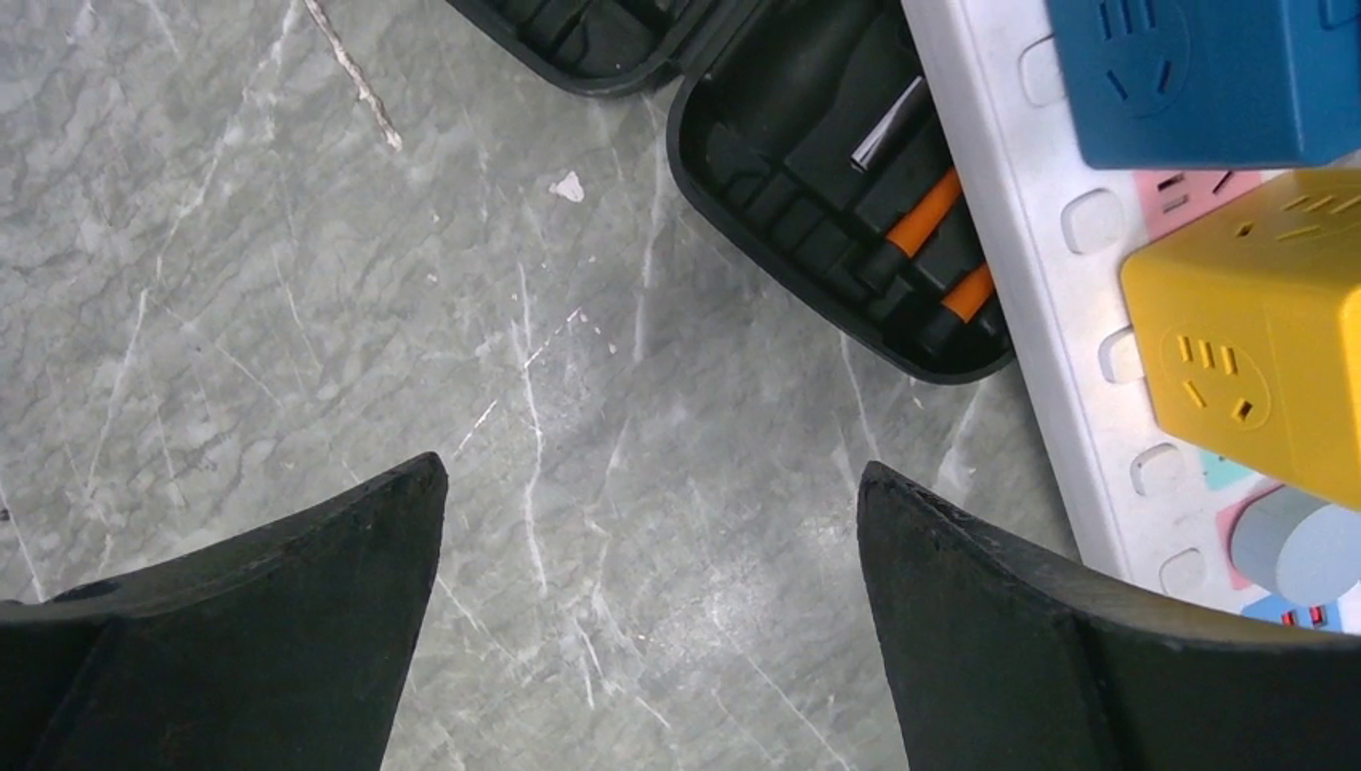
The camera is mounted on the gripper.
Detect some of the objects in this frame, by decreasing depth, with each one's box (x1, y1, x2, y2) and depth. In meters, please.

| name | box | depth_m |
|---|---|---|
| black plastic tool case | [449, 0, 1013, 384] | 0.247 |
| orange screwdriver | [916, 265, 995, 357] | 0.235 |
| orange screwdriver | [857, 167, 963, 296] | 0.232 |
| white plastic board | [904, 0, 1274, 612] | 0.216 |
| yellow plastic box | [1122, 170, 1361, 509] | 0.157 |
| blue plastic box | [1048, 0, 1361, 169] | 0.150 |

